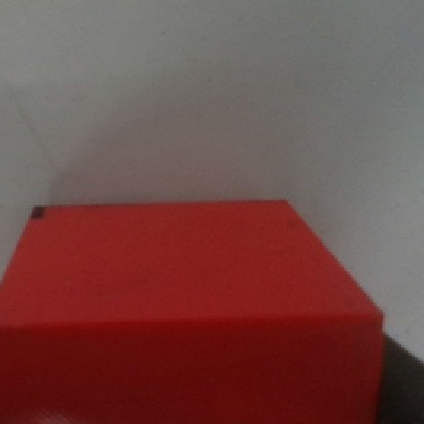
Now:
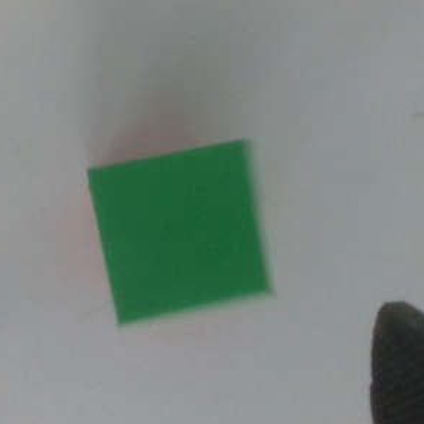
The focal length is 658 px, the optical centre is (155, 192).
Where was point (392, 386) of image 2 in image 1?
on the gripper
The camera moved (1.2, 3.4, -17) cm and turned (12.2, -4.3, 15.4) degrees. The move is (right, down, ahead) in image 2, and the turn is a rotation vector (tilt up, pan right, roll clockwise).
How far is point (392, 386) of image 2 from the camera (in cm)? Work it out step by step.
Match in image 1: it moves with the camera, so can't triangulate
Depth by eye ≈ 10.9 cm
